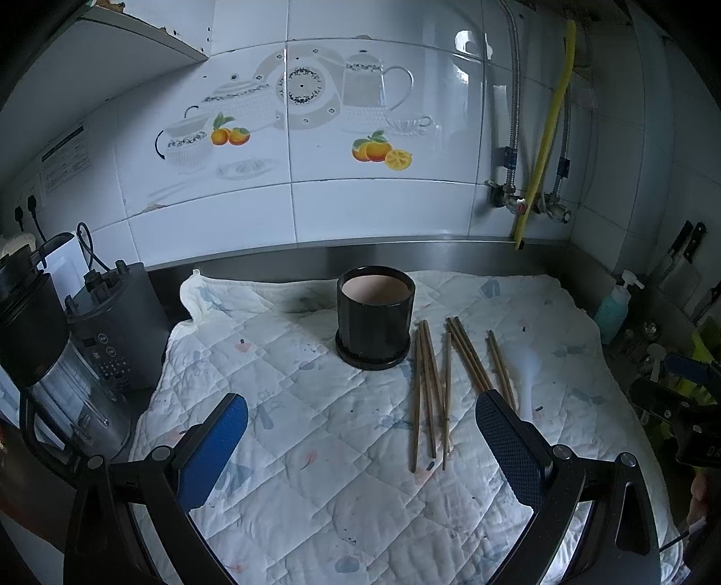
As the crow flies, the surface at 330,445 to the surface at 148,221 is 19.2 inches.
The depth of the surface at 330,445 is 11.9 inches.
Along the camera's viewing axis, the surface at 381,99 is 13.9 inches out.
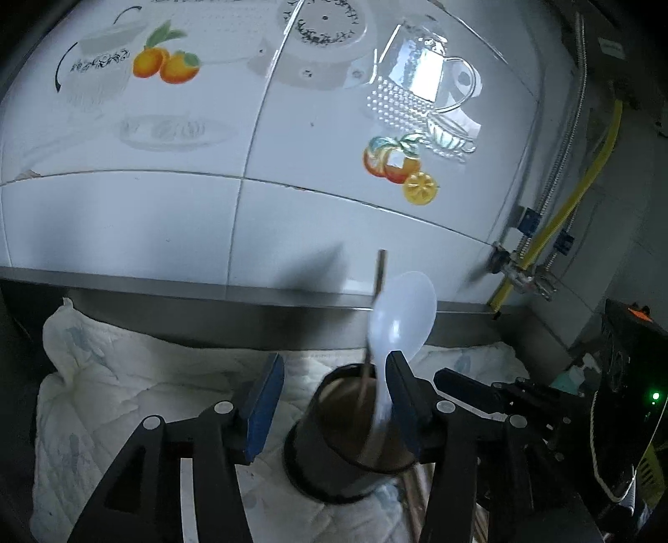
As the crow flies, the surface at 259,402 to the surface at 295,386 is 8.9 inches.
The depth of the surface at 342,303 is 11.4 inches.
Along the camera's viewing axis, the surface at 228,282 is 9.9 inches out.
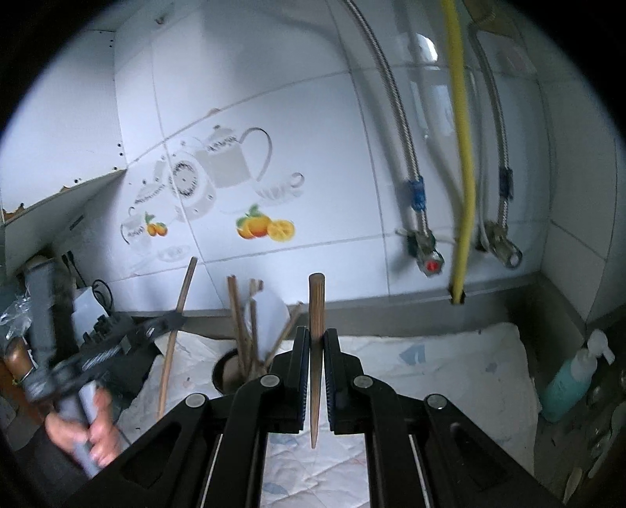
As the crow flies, the surface at 221,182 to the surface at 279,164 is 4.1 inches.
The depth of the surface at 221,182 is 14.1 inches.
Along the camera's viewing axis, the surface at 336,260 is 15.4 inches out.
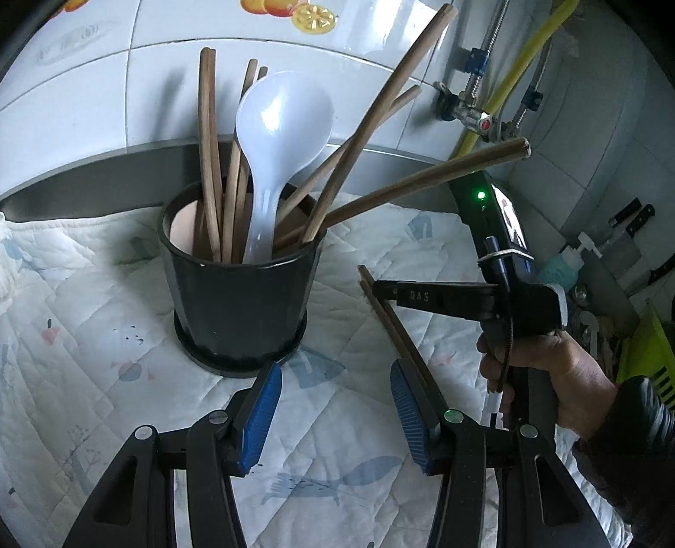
As the crow flies, the surface at 222,235 to the surface at 432,164 is 11.9 inches.
The depth of the surface at 199,506 is 1.5 inches.
Along the camera's viewing axis, the surface at 432,164 is 13.5 inches out.
